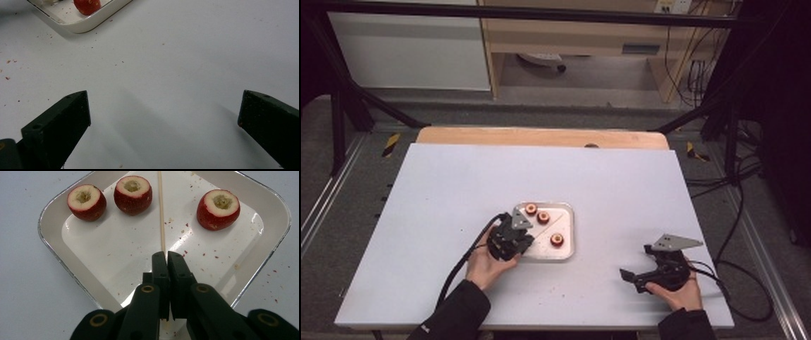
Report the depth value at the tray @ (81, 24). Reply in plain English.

That's 16.8 centimetres.

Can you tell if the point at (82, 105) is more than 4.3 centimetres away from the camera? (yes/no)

yes

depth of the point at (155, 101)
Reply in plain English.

That's 12.0 centimetres.

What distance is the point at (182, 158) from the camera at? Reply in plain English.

It's 9.6 centimetres away.

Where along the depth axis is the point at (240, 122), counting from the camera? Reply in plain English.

It's roughly 9.8 centimetres from the lens.

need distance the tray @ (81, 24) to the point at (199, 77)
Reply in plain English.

Approximately 13.7 centimetres.

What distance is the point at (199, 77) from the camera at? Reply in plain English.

About 12.5 centimetres.

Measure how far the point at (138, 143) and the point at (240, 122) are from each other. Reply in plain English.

Roughly 6.8 centimetres.

